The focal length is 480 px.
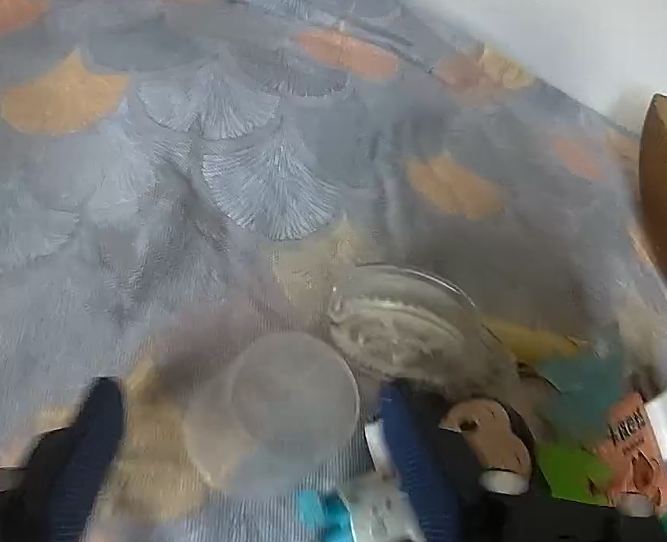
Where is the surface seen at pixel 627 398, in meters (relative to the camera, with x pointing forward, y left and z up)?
(0.172, -0.126, -0.053)

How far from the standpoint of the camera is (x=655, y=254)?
27.7 centimetres

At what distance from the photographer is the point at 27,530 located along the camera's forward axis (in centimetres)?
5.1

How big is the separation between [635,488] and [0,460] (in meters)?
0.215

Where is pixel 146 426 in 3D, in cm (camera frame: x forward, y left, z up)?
(11.8, 4.9, -4.3)

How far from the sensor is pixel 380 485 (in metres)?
0.119

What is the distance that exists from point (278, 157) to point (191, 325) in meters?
0.076

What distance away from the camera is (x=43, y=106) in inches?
6.26

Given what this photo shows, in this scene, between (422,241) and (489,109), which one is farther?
(489,109)

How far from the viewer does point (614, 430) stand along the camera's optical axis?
16.0 cm

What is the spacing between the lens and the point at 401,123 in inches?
8.88

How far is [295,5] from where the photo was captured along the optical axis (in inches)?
8.81

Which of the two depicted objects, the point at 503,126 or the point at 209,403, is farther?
the point at 503,126

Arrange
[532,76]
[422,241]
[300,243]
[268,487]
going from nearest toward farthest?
[268,487] → [300,243] → [422,241] → [532,76]

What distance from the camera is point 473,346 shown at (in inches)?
5.25

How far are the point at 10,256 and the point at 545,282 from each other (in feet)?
0.732

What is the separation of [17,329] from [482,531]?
0.416ft

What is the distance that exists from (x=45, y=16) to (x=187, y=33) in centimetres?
7.6

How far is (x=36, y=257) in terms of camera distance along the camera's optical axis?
0.129m

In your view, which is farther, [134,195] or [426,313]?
[134,195]

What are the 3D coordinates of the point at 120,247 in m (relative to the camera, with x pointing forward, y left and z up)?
(0.141, 0.067, 0.007)

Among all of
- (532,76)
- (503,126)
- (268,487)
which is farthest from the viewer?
(532,76)

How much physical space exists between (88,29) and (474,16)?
0.929ft
